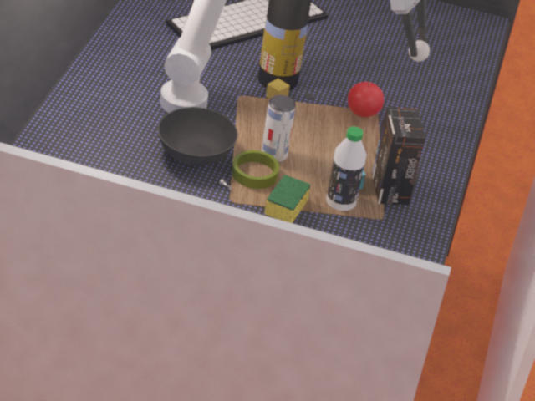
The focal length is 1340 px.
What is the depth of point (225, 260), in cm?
223.8
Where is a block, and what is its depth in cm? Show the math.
Pixel: (277, 88)
Opposite edges: (266, 90), (289, 86)
Apparent size = sqrt((289 - 266)^2 + (90 - 86)^2) = 23 px
Real size ≈ 4.7 cm
Depth = focal length * real size / apparent size = 1340 * 4.7 / 23 = 273.8 cm
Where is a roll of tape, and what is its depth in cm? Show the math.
Pixel: (253, 180)
Opposite edges: (232, 169), (278, 169)
Apparent size = 278 - 232 = 46 px
Real size ≈ 9.0 cm
Depth = focal length * real size / apparent size = 1340 * 9.0 / 46 = 262.2 cm
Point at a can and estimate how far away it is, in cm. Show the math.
Pixel: (278, 126)
Opposite edges: (273, 156), (283, 95)
Apparent size = sqrt((283 - 273)^2 + (156 - 95)^2) = 62 px
Real size ≈ 12.6 cm
Depth = focal length * real size / apparent size = 1340 * 12.6 / 62 = 272.3 cm
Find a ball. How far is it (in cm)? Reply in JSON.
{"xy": [421, 51], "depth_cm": 252.3}
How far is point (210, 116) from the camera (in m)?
2.677
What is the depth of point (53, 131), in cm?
265.0
